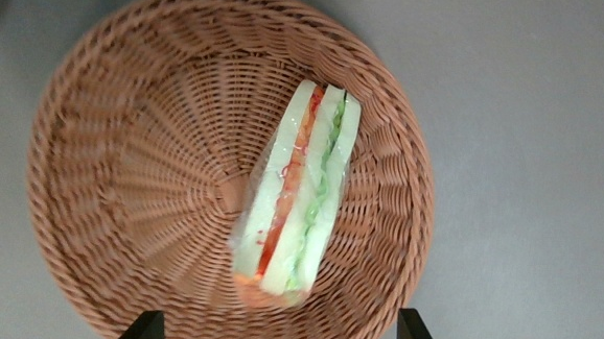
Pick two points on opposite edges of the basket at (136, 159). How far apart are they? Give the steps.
Physical size ~ 28.2 cm
Edges: (53, 78), (410, 295)
Size in the image = sqrt((410 - 53)**2 + (295 - 78)**2) = 418 px
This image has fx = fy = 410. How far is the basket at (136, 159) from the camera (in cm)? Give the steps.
Depth = focal length * physical size / size in the image = 410 * 28.2 / 418 = 27.7 cm
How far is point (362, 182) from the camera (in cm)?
31.1
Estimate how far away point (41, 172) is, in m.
0.27
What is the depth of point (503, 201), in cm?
31.9
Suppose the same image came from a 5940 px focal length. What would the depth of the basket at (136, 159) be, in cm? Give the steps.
Depth = focal length * physical size / size in the image = 5940 * 28.2 / 418 = 400.7 cm
